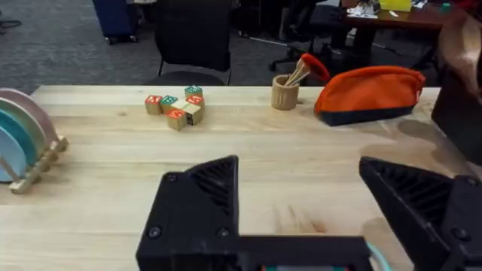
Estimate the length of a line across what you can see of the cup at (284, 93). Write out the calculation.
Actual span ~ 8.2 cm
Edges: (284, 109), (286, 74)
Span in the image = sqrt((286 - 284)**2 + (109 - 74)**2) = 35 px
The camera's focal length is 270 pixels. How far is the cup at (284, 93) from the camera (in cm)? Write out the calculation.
Depth = focal length * actual span / span in the image = 270 * 8.2 / 35 = 63.3 cm
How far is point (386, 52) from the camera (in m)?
2.950
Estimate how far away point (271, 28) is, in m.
3.473
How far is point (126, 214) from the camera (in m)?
0.412
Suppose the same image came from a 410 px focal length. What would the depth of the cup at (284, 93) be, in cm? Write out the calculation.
Depth = focal length * actual span / span in the image = 410 * 8.2 / 35 = 96.1 cm
